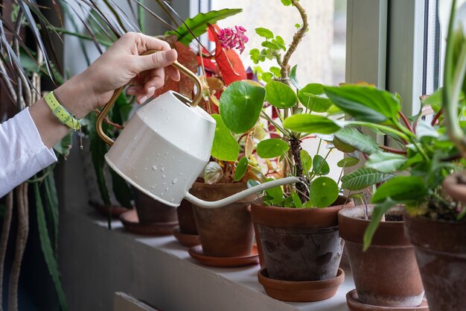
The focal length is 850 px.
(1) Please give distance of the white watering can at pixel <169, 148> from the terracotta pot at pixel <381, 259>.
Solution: 28.8 centimetres
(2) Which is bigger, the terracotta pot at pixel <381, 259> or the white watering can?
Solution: the white watering can
